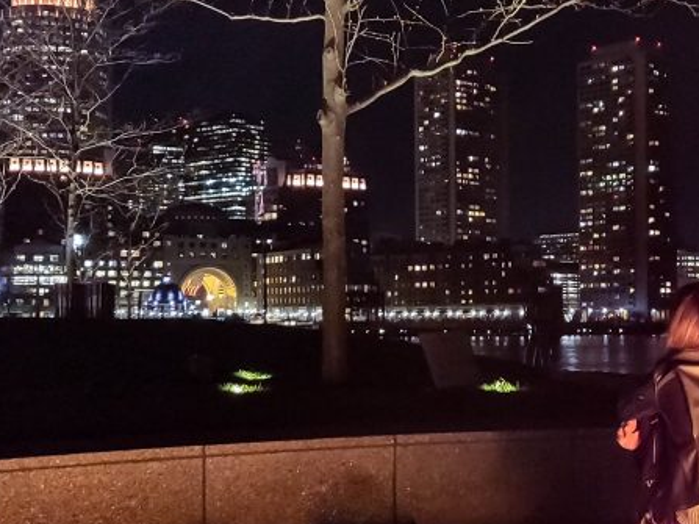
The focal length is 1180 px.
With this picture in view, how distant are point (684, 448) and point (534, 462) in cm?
367

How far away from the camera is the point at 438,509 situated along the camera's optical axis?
8621mm

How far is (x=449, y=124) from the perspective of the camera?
168ft

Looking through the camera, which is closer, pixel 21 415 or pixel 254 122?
pixel 21 415

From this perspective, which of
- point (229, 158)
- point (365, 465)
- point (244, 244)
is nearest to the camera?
point (365, 465)

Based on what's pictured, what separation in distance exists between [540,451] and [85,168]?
71.3ft

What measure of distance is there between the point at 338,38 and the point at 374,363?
7118 mm

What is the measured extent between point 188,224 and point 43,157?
39.5m

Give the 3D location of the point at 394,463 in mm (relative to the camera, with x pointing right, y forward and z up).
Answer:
(330, 8468, -1448)

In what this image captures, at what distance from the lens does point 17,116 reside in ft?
89.0

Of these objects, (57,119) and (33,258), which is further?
(33,258)

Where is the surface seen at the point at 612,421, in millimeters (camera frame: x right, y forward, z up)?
(2297, 10124, -1401)

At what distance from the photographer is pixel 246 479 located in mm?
8133

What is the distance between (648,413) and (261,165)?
42.0 m

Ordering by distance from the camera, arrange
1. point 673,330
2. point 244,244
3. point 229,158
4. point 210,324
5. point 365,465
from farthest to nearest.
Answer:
point 244,244, point 229,158, point 210,324, point 365,465, point 673,330

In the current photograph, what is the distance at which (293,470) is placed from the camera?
827cm

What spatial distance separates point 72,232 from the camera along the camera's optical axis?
2834cm

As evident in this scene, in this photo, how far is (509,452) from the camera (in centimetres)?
882

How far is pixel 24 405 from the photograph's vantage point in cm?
1342

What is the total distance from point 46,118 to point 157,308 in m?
34.4

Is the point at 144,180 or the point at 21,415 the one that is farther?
the point at 144,180

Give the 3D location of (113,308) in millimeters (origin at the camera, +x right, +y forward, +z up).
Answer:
(-5714, 30020, -1167)

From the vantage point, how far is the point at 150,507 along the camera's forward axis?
7.86 m
